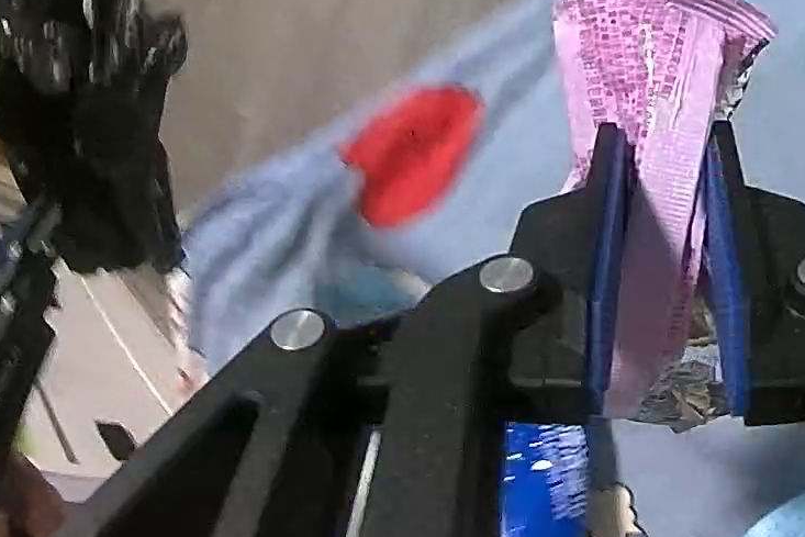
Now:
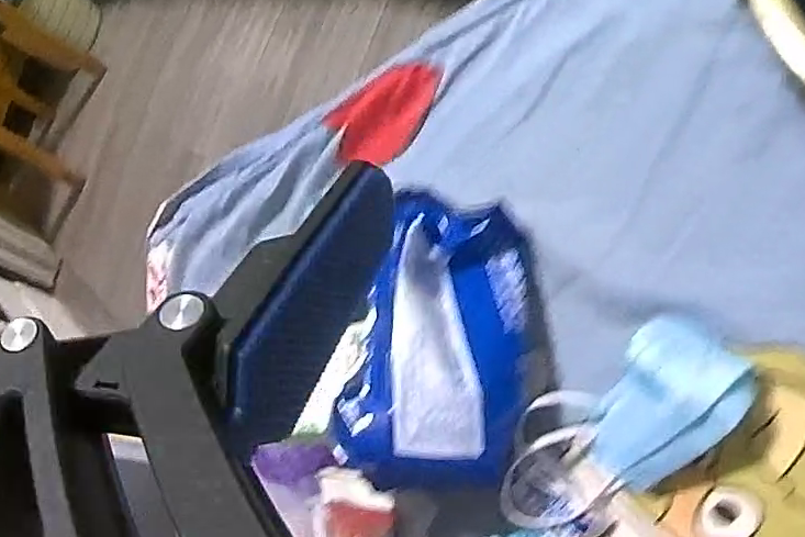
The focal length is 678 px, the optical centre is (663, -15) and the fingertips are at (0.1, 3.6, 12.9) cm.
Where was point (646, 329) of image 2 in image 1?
[764, 525]
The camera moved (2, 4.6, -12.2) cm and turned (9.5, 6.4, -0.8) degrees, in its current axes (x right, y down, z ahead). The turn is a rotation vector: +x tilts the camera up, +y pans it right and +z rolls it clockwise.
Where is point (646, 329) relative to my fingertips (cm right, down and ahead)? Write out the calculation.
Same point in image 1: (764, 525)
Lens distortion: too large to triangulate
Estimated depth: about 24.9 cm
Right of the camera: about -0.7 cm
Down from the camera: about 14.0 cm
From the fingertips = (right, down, depth) - fingertips = (-0.7, 14.0, 24.9) - (0.1, 3.6, 12.9) = (-0.8, 10.4, 12.0) cm
Would closing now pinch that exact spot? no
